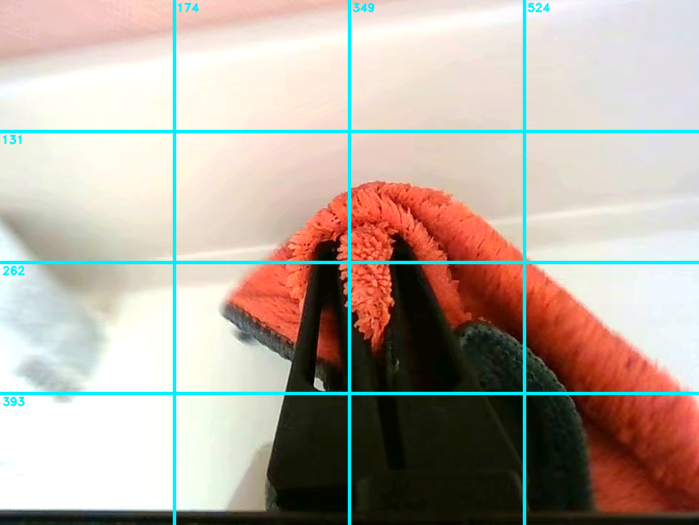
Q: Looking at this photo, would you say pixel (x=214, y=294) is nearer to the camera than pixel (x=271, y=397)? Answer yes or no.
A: No
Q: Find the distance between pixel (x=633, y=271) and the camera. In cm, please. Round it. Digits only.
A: 21
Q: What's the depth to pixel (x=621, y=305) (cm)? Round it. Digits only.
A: 20
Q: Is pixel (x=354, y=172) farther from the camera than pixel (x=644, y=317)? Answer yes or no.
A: Yes
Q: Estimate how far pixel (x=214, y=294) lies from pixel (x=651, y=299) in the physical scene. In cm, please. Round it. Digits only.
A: 19
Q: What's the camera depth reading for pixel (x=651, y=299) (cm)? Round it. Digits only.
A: 20
